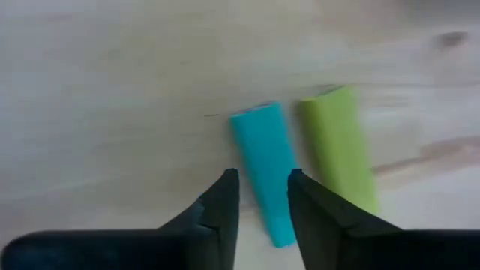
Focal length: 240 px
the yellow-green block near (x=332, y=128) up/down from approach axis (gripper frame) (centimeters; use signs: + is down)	-1.7
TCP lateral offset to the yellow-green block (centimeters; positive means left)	-3.6
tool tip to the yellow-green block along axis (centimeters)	2.1
